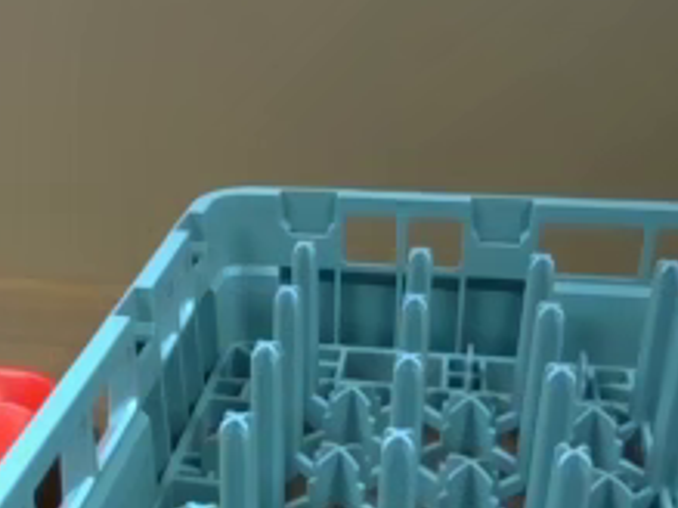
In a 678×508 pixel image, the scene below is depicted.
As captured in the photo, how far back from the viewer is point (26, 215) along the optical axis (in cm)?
64.8

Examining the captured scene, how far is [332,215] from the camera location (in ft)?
1.713

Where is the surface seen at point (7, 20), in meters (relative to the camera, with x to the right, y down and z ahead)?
(-0.204, -0.144, 0.603)

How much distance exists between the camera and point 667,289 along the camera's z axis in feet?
1.547

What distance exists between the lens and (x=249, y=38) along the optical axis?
595mm

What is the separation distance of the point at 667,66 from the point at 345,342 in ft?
0.755

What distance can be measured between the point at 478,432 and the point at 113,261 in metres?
0.297

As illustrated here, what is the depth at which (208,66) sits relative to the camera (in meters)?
0.603

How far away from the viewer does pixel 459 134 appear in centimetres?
60.4

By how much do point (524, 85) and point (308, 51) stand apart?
0.406 ft

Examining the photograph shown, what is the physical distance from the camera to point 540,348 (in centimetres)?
49.4

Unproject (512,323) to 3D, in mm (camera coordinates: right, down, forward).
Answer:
(86, 36, 533)

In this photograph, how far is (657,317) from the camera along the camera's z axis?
47.2cm

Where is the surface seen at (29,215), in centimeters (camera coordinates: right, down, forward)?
(-20.6, -2.6, 64.8)

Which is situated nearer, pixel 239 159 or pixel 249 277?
pixel 249 277

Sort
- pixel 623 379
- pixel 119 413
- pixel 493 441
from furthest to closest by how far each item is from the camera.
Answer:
pixel 623 379, pixel 493 441, pixel 119 413

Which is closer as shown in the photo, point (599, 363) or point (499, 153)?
point (599, 363)

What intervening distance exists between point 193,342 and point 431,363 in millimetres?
128

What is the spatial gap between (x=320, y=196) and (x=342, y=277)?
44 mm

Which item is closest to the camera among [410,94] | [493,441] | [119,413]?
[119,413]

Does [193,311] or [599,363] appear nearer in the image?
[193,311]

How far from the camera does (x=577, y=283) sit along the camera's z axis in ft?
1.697

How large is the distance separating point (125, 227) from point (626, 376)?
0.315 metres
